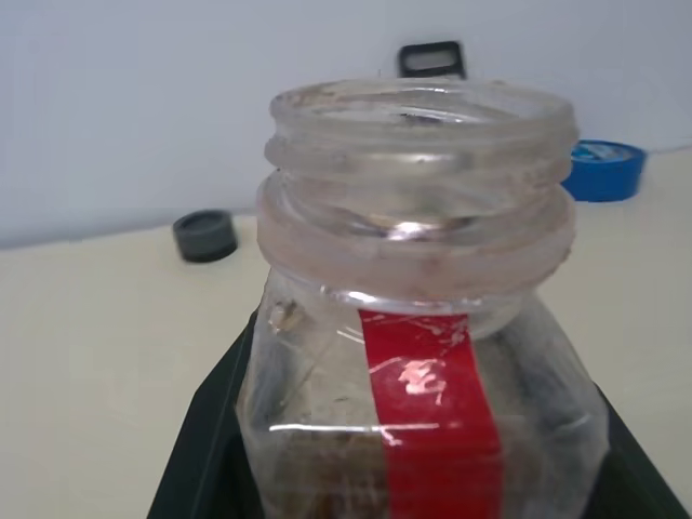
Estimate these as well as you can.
the spot at pixel <390, 42> depth - 50.6 cm
further back: the spot at pixel <623, 438> or the spot at pixel <188, 251> - The spot at pixel <188, 251>
camera depth of the spot at pixel <471, 36> - 52.5 cm
measured distance the spot at pixel <188, 251> to the spot at pixel <623, 438> - 45.4 cm
est. distance the spot at pixel <471, 36> to the spot at pixel <390, 42> - 10.6 cm
